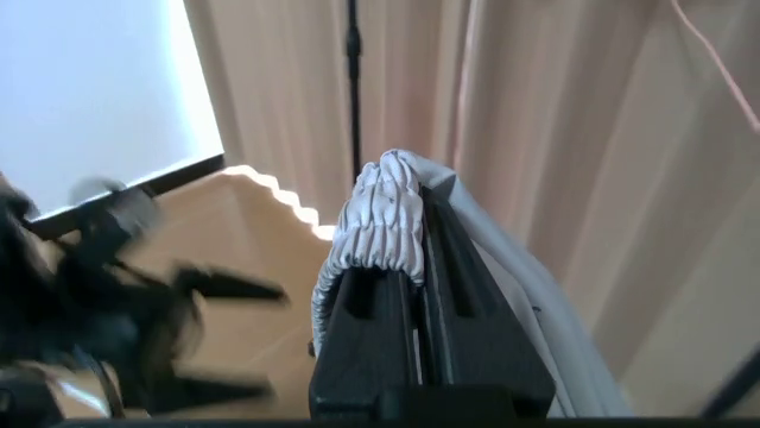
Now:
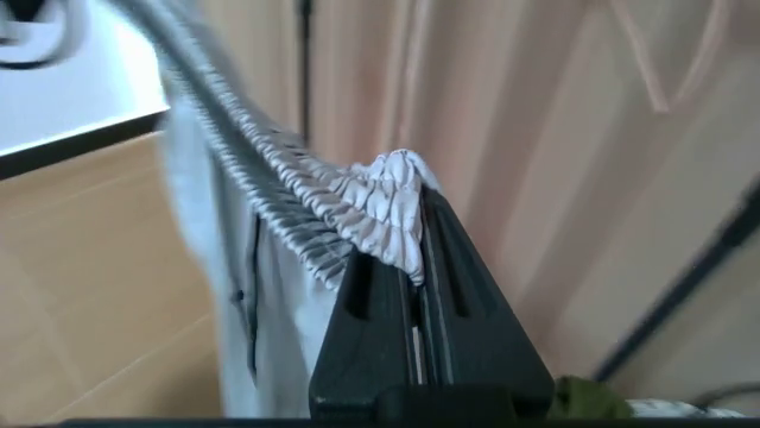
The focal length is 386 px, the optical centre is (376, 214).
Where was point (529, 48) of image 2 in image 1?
[585, 68]
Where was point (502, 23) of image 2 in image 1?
[555, 46]
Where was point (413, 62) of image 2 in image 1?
[463, 91]
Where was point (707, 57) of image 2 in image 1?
out of view
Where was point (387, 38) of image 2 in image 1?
[436, 70]
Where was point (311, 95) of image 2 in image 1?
[361, 130]
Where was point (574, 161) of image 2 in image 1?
[643, 181]
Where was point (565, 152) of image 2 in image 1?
[633, 173]
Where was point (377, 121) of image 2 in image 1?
[428, 152]
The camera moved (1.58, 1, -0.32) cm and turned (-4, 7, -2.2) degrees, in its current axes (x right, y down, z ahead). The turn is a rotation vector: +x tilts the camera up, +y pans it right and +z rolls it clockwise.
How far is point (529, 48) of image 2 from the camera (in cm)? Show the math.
Same point in image 1: (585, 68)
Lens distortion: small
Corrected for the turn = (585, 68) rotated by (4, -7, 2.2) degrees = (538, 53)
Parallax in x = 538 - 529 = 9 px, too small to triangulate
Depth ≈ 63.1 cm
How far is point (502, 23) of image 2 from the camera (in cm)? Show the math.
Same point in image 1: (555, 46)
Lens distortion: small
Corrected for the turn = (555, 46) rotated by (4, -7, 2.2) degrees = (512, 28)
Parallax in x = 512 - 502 = 10 px
Pixels from centre = 512 - 376 = 136 px
Depth = (focal length * move right - pixels from centre * move ahead) / parallax = (386 * 1.58 - 136 * (-0.32)) / 10 = (609.88 - (-43.52)) / 10 = 653.4 / 10 = 65.3 cm
